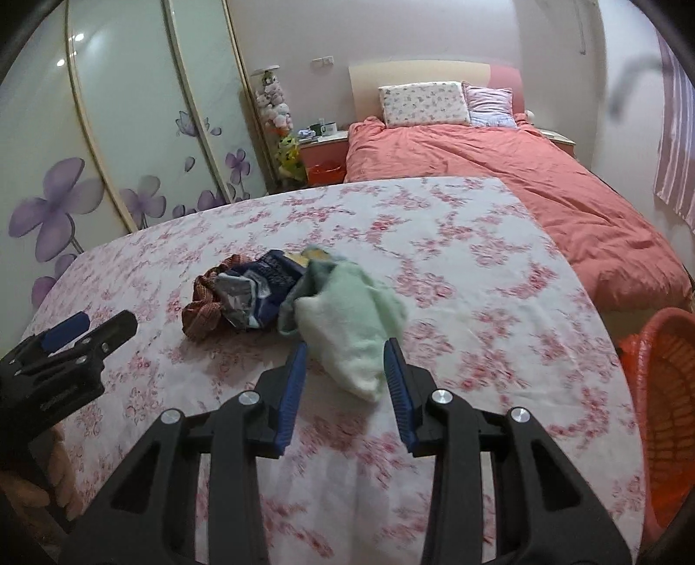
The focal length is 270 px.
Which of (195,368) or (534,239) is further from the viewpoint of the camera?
(534,239)

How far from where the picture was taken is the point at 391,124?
171.2 cm

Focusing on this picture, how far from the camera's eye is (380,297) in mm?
169

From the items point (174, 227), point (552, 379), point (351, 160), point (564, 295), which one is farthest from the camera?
point (351, 160)

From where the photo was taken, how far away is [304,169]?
7.052ft

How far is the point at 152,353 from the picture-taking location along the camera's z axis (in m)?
0.21

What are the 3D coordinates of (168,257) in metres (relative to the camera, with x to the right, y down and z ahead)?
(-0.271, -0.041, 0.342)

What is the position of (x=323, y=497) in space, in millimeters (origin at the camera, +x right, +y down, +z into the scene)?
(-13, 119, 113)

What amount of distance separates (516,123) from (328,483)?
2.48 metres

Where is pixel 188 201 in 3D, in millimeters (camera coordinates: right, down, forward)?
(-920, -485, 1314)

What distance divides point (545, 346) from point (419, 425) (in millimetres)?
153

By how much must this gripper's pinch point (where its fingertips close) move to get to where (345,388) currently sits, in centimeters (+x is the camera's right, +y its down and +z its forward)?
(-0.2, 2.1, 1.1)

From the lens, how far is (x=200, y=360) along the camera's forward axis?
0.20 metres

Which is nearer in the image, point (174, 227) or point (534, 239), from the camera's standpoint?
point (534, 239)

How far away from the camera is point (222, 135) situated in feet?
5.11

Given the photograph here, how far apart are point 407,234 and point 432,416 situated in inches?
9.07

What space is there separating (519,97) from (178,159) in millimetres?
2638

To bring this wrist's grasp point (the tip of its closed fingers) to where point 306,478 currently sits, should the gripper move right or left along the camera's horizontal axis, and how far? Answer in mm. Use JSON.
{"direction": "left", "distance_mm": 24}

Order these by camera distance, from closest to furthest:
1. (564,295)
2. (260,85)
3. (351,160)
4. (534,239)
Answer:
(564,295) → (534,239) → (351,160) → (260,85)

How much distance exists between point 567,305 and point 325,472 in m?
0.22

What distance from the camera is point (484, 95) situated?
154.2 cm

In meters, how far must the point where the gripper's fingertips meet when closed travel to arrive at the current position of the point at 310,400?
0.06

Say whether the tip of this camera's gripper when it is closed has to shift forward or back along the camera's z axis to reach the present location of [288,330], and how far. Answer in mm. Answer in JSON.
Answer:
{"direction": "forward", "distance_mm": 52}

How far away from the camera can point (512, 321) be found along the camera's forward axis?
6.84 inches

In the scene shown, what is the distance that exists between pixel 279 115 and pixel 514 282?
2.25m

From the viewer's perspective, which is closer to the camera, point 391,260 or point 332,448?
point 332,448

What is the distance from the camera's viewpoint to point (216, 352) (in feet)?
0.66
